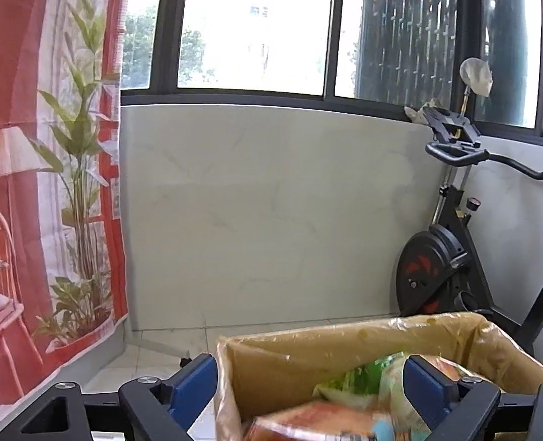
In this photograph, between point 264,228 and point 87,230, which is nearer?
point 87,230

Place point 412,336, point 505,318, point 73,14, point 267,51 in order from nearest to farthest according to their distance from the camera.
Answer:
point 412,336, point 73,14, point 505,318, point 267,51

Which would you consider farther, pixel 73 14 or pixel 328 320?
pixel 328 320

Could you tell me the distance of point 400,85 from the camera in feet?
5.825

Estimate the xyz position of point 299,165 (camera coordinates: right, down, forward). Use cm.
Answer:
(11.7, -23.4, 160.2)

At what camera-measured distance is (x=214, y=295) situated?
5.432 ft

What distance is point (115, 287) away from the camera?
128.0 cm

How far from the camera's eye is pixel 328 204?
166.9cm

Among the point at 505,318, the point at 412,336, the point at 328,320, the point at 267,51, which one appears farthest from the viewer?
the point at 328,320

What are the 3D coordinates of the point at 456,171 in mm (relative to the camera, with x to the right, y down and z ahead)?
(771, -226, 1453)

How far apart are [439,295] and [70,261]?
1.355m

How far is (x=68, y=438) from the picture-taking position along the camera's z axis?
6.1cm

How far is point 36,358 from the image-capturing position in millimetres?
898

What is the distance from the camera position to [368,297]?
5.980 feet

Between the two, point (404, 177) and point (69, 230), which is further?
point (404, 177)

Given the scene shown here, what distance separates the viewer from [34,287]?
0.913 m

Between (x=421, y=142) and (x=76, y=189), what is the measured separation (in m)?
1.479

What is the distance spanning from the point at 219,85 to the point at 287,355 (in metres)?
1.496

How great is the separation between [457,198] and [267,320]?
3.335ft

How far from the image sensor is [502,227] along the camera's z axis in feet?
4.559

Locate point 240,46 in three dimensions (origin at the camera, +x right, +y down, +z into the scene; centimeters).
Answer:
(-15.3, -79.5, 158.9)

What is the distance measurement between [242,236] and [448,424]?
61.65 inches

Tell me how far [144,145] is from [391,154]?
1081 millimetres
